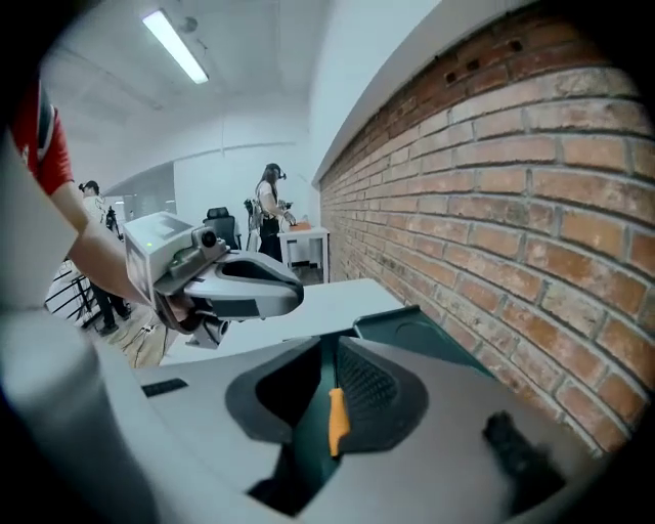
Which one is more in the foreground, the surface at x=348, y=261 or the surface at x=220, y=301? surface at x=220, y=301
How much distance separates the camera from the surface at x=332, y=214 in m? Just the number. 1.68
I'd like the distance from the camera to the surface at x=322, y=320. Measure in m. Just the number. 0.39
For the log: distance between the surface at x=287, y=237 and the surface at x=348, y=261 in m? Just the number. 0.94
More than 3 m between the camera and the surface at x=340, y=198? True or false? False.
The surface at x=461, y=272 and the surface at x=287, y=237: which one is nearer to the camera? surface at x=461, y=272
